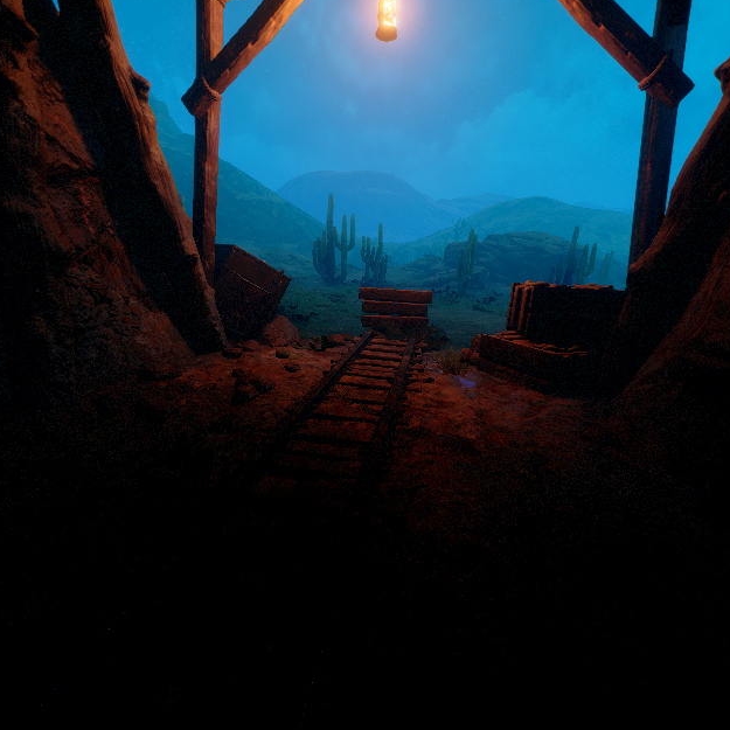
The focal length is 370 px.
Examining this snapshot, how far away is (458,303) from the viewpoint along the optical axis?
17.5m

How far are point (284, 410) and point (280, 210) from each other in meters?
58.3

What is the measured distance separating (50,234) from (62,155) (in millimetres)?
831

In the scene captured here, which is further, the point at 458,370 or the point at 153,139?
the point at 458,370

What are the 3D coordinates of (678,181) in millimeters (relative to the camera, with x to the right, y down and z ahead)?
(2414, -1409, 2866)

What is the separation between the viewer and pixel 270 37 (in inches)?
165

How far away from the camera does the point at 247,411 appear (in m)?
3.14

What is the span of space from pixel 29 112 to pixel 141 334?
72.0 inches

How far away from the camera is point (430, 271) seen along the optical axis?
32812 mm

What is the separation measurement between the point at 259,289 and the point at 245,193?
197ft

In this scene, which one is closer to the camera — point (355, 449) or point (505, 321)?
point (355, 449)

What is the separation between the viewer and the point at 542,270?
2934 centimetres

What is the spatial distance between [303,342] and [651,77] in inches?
199

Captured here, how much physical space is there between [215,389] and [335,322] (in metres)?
7.16

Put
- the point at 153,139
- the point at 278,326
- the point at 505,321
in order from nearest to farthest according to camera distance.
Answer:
the point at 153,139
the point at 278,326
the point at 505,321

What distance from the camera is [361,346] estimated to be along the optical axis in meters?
5.37

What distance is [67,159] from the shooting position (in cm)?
296

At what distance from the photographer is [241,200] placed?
52573 millimetres

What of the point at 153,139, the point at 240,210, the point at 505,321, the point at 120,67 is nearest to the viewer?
the point at 120,67

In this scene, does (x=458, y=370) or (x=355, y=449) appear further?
(x=458, y=370)

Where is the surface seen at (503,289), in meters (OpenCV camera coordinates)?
(10.31, -5.58, 27.58)

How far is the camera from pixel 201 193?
4809 millimetres

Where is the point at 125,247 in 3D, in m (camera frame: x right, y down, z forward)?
(-2.32, -1.14, 3.65)
